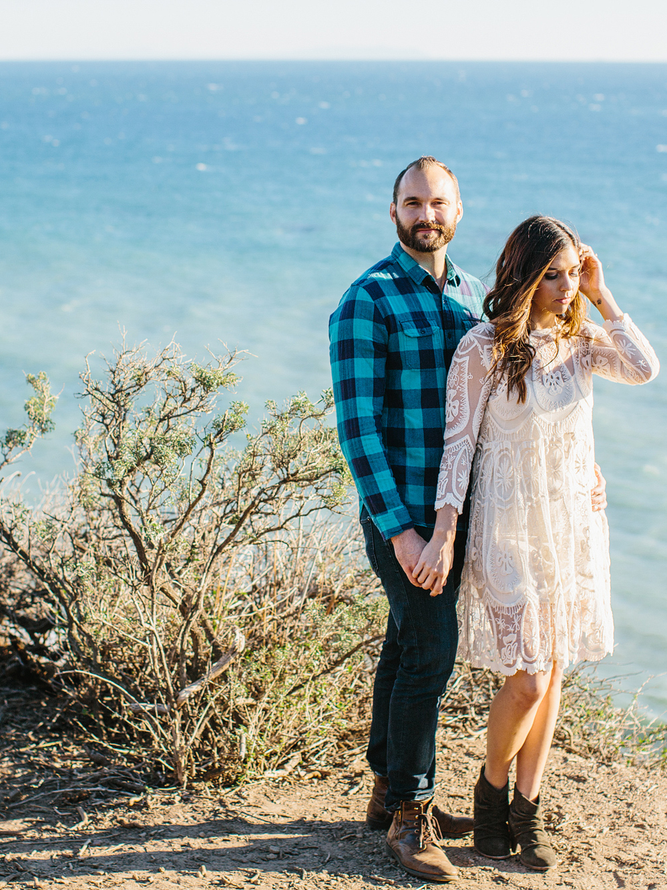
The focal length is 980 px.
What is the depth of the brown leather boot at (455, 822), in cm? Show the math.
Opposite edges: (432, 811), (474, 826)
Actual span ~ 14.4 cm
Span in pixels = sqrt((474 - 432)**2 + (826 - 811)**2) = 45 px
Distance from the camera = focal length * actual span / span in pixels = 980 * 14.4 / 45 = 313.6 cm
